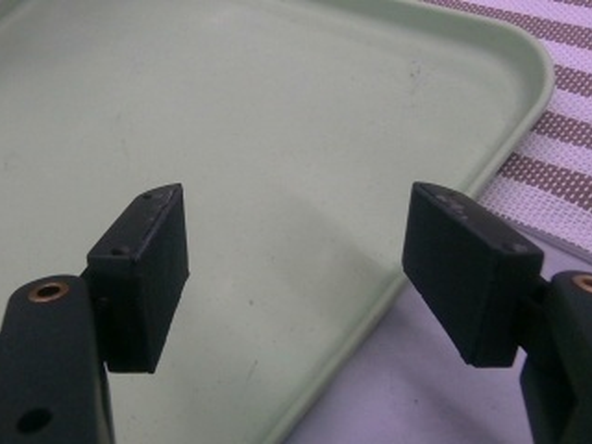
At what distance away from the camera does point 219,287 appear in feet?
0.470

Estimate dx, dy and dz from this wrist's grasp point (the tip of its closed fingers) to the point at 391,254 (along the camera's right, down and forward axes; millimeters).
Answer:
(30, 2, 21)

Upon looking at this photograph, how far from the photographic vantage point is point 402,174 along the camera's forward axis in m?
0.148

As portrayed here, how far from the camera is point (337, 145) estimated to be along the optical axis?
0.533 feet

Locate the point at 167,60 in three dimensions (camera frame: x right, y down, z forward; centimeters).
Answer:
(-7.3, -9.1, 22.1)

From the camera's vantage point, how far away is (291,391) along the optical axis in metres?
0.120

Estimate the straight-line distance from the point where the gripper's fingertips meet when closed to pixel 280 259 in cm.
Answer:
3.2

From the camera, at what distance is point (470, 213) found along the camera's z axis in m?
0.086

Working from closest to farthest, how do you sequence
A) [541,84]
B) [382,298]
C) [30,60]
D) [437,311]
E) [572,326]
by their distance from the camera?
[572,326]
[437,311]
[382,298]
[541,84]
[30,60]

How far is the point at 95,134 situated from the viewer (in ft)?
0.674

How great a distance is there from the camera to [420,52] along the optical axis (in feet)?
0.579

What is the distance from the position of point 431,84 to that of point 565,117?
0.157 feet

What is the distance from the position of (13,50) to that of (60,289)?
0.298 m

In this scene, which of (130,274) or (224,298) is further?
(224,298)

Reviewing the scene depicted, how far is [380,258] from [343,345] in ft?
0.105

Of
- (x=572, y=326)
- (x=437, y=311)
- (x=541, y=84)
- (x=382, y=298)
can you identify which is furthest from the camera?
(x=541, y=84)

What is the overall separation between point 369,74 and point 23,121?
0.664 ft

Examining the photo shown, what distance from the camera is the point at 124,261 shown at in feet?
0.230

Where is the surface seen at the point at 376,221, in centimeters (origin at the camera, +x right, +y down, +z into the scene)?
(2.8, 0.0, 14.1)

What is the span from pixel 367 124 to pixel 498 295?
0.338ft

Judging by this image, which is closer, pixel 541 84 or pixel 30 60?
pixel 541 84

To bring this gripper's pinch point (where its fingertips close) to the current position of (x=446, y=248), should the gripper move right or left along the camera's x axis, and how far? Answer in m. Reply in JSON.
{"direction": "right", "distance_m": 0.031}

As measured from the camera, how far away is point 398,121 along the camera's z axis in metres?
0.161

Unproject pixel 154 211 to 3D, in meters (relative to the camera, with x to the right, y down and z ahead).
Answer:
(-0.032, -0.002, 0.088)

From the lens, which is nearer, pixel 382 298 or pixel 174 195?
pixel 174 195

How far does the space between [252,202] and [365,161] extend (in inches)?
1.82

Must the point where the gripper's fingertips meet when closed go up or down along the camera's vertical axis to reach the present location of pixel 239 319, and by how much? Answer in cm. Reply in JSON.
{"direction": "down", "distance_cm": 2.5}
